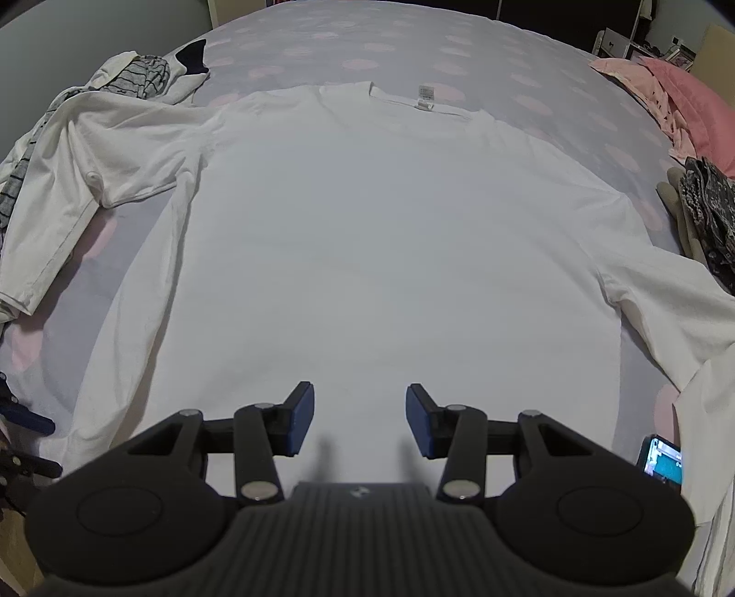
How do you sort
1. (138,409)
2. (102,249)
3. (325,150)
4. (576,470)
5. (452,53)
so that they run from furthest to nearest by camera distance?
(452,53), (325,150), (102,249), (138,409), (576,470)

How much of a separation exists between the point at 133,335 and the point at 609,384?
340 mm

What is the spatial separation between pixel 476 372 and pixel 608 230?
0.732 feet

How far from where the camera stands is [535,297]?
228mm

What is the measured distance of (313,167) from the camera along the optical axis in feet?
0.952

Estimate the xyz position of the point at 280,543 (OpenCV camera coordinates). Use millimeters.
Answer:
(-13, 36, 40)

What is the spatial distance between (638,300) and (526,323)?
14.3 centimetres

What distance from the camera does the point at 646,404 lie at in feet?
0.626

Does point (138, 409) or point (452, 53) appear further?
point (452, 53)

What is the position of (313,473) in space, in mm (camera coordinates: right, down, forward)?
(-27, 93, 165)

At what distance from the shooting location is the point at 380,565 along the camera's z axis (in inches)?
1.47

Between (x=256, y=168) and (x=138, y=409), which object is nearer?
(x=138, y=409)

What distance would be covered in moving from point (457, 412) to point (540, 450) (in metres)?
0.029

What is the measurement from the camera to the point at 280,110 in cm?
35.9

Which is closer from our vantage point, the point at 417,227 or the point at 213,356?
the point at 213,356

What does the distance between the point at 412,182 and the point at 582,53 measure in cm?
130.5

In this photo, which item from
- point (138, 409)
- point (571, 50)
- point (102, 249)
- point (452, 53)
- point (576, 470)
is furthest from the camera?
point (571, 50)

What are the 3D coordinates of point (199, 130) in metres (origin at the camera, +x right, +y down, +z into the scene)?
(-0.200, -0.210, 0.339)

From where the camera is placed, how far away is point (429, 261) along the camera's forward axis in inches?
9.46

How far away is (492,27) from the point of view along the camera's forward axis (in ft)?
2.665

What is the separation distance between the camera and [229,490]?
0.145 metres

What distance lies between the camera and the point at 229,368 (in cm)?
18.9

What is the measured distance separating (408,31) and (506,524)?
923mm
